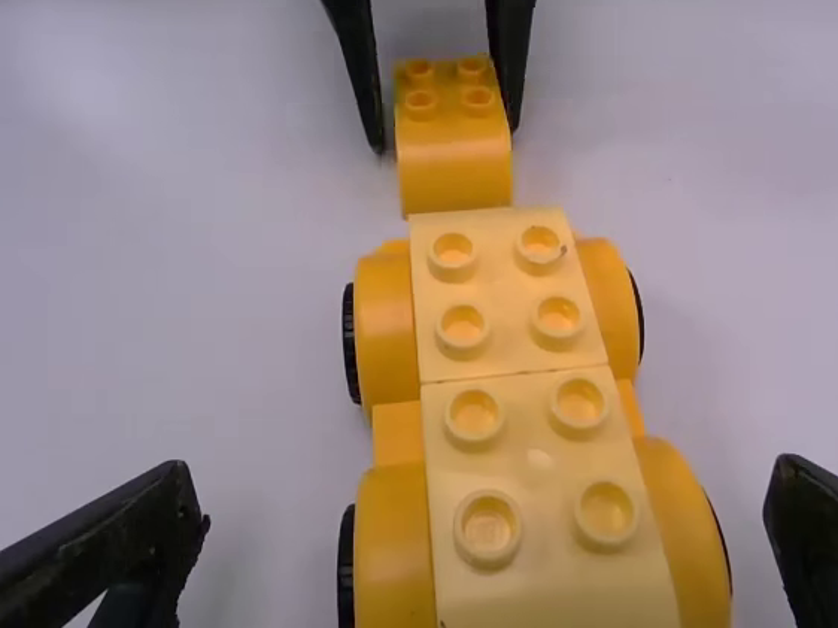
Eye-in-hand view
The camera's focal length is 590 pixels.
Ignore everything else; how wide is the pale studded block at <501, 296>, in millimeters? 31 millimeters
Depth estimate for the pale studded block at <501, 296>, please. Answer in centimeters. 10.4 centimeters
